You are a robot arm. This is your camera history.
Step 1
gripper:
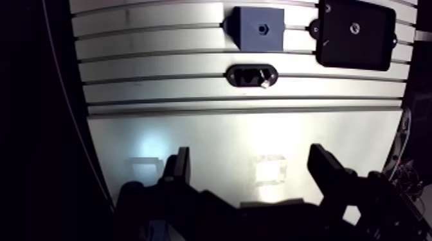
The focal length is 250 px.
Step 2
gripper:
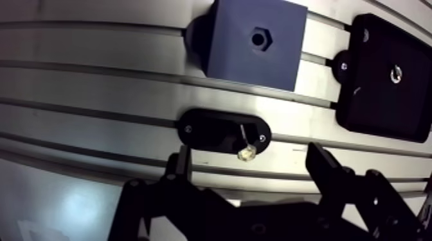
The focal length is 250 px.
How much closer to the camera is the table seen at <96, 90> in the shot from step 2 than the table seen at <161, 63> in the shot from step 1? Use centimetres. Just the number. 21.7
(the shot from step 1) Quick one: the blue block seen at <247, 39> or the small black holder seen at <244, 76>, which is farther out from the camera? small black holder
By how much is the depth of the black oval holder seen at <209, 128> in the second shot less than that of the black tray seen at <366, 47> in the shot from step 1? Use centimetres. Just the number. 18.4
